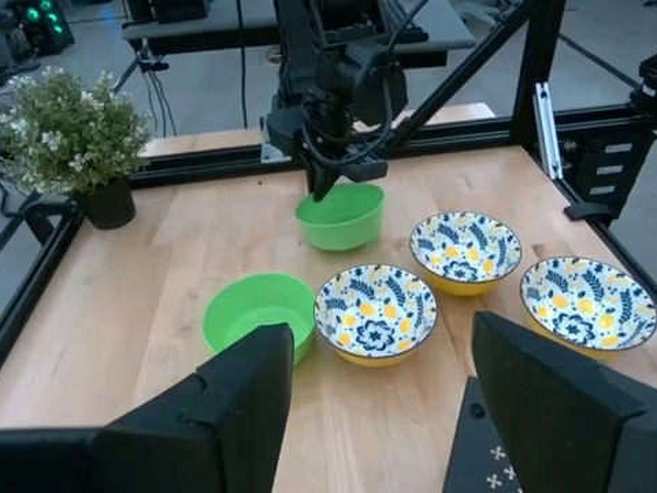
the surface at x=222, y=22 depth	0.997 m
camera range gap the surface at x=143, y=201 over the surface at x=537, y=249	0.161 m
depth to the surface at x=304, y=338	0.432 m
viewer distance to the surface at x=91, y=203	0.623 m
measured depth of the surface at x=197, y=86	3.173 m
point-to-point distance the surface at x=271, y=40–the surface at x=304, y=338	0.806 m
range to the surface at x=271, y=40	1.006 m
